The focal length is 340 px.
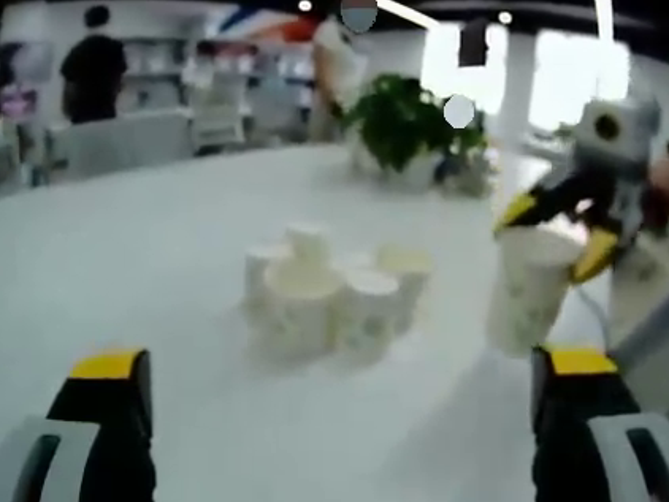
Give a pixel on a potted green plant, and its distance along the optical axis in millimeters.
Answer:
(400, 121), 778 millimeters

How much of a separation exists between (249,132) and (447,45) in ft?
13.654

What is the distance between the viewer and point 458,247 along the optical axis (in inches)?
22.99

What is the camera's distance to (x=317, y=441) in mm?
243

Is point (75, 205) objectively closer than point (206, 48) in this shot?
Yes

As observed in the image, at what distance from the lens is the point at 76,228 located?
51.7 centimetres

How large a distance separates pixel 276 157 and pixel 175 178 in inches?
16.21

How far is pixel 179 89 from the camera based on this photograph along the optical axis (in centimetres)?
425.7

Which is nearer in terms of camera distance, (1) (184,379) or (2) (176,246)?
(1) (184,379)

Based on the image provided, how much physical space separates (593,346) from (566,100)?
17.051ft

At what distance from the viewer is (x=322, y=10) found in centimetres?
512.8

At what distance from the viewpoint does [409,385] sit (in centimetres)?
30.3

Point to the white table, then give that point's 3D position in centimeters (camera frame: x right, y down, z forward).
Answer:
(108,277), at (-31.7, 4.8, 40.0)

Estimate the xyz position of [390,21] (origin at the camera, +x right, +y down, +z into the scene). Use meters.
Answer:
(1.126, -4.418, 5.405)

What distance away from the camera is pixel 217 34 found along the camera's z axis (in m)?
4.345

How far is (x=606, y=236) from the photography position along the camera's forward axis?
185mm

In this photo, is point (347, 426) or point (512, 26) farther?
point (512, 26)

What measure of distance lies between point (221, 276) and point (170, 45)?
5181 millimetres

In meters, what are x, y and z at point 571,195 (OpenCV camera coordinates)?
(0.215, -0.043, 0.249)
